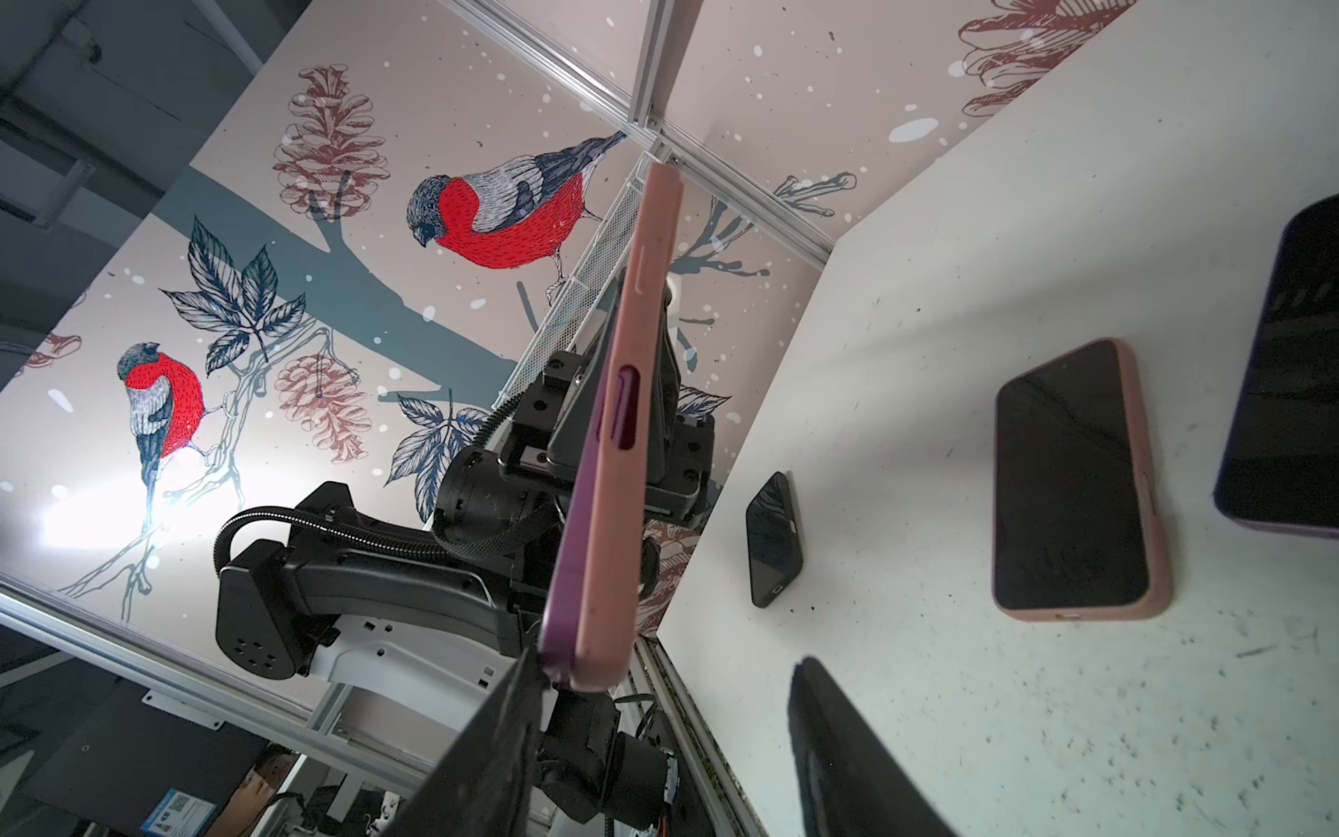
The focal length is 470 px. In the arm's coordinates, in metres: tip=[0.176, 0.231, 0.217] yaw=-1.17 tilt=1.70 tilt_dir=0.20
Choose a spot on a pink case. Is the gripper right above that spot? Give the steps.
Pink case: at (607, 632)
Spot straight below the gripper: (662, 679)
Gap right in the image ~ 0.005 m (measured in the arm's xy plane; from this camera angle, the point appears left of the landing spot)
Gap up in the image ~ -0.002 m
Image right, in the arm's axes = (cos(yaw), sin(yaw)) = (cos(-1.17), sin(-1.17)) = (0.390, -0.921)
Image up, in the arm's axes = (-sin(yaw), cos(yaw)) = (0.921, 0.390)
Move = gap right * image right + gap up * image up = 0.005 * (0.390, -0.921) + (-0.002) * (0.921, 0.390) = (0.000, -0.005) m
New position = tip + move = (0.176, 0.231) + (0.000, -0.005) = (0.176, 0.226) m
Distance to move = sqrt(0.000**2 + (-0.005)**2) = 0.005 m
Lined up (within 0.02 m)? 0.005 < 0.02, so yes
